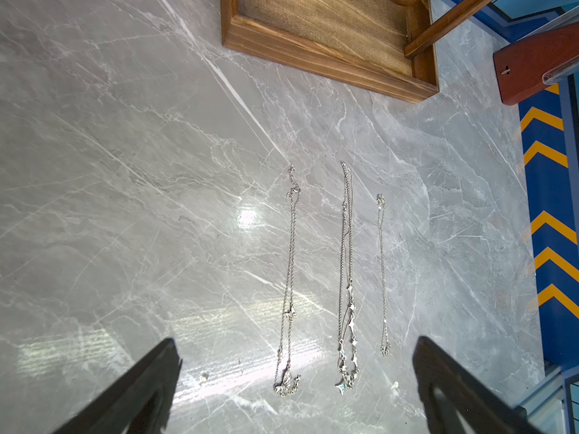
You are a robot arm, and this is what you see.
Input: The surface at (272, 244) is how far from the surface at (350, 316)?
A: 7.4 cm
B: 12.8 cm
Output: B: 12.8 cm
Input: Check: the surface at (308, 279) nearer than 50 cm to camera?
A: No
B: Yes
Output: B: Yes
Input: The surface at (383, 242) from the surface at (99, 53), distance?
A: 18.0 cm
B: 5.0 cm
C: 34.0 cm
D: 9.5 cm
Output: C: 34.0 cm
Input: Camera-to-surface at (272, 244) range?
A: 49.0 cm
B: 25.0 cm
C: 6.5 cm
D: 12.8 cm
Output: B: 25.0 cm
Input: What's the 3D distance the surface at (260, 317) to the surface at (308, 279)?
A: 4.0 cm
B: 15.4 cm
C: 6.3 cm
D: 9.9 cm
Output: C: 6.3 cm
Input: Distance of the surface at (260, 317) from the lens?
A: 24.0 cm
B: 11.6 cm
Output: A: 24.0 cm
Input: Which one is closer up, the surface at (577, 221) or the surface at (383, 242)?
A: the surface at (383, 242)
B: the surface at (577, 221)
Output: A: the surface at (383, 242)
